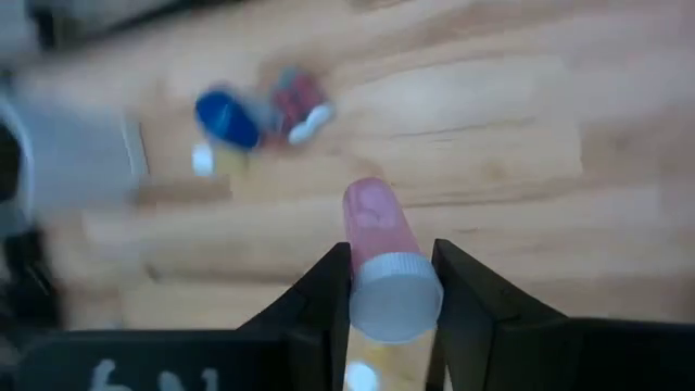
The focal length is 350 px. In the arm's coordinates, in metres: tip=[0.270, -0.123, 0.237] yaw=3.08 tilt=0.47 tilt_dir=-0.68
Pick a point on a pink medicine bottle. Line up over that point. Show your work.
Pink medicine bottle: pixel (382, 272)
Where the gripper would land: (384, 257)
Gap right in the image ≈ 0.006 m
Gap up in the image ≈ 0.002 m
Image right, in the arm's axes = (cos(yaw), sin(yaw)) = (cos(3.08), sin(3.08)) = (-0.998, 0.062)
Image up, in the arm's axes = (-sin(yaw), cos(yaw)) = (-0.062, -0.998)
Move = gap right · image right + gap up · image up = 0.006 · (-0.998, 0.062) + 0.002 · (-0.062, -0.998) = (-0.006, -0.002) m
Goal = tip + move = (0.270, -0.123) + (-0.006, -0.002) = (0.264, -0.125) m
Length of the move = √((-0.006)² + (-0.002)²) = 0.006 m
Already lined up (within 0.02 m)? 0.006 < 0.02, so yes
